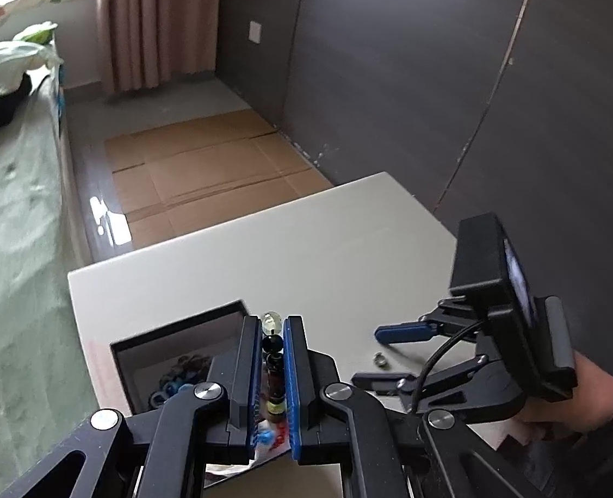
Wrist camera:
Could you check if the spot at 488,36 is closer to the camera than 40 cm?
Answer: No
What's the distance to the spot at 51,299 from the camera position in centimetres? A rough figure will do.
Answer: 26 cm
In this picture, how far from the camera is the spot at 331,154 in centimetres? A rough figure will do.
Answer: 110 cm
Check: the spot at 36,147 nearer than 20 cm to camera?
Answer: No
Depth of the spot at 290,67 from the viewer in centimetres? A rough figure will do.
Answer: 110 cm
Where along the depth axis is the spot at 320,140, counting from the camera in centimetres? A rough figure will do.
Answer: 112 cm
